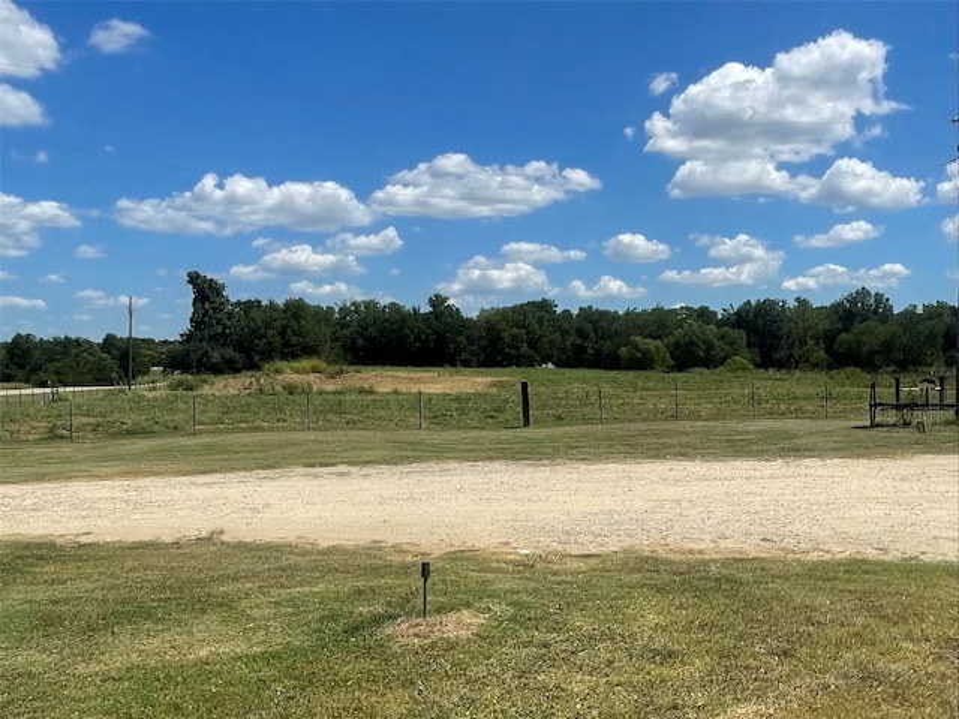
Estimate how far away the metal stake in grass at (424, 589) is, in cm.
531.6
